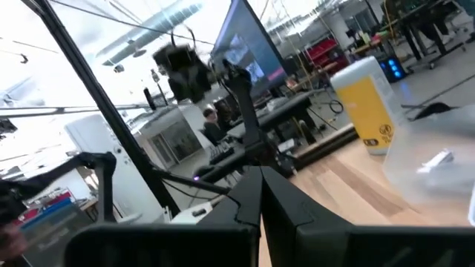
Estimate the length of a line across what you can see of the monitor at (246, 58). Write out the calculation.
Actual size ~ 41.3 cm
Edge pixels: (224, 21), (265, 90)
Size in pixels = sqrt((265 - 224)**2 + (90 - 21)**2) = 80 px
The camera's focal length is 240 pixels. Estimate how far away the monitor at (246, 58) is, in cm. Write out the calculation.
Depth = focal length * actual size / size in pixels = 240 * 41.3 / 80 = 123.9 cm
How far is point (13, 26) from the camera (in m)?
2.82
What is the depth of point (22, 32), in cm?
294.2
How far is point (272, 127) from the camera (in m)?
1.26
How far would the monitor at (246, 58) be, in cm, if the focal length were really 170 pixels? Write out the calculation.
Depth = focal length * actual size / size in pixels = 170 * 41.3 / 80 = 87.8 cm
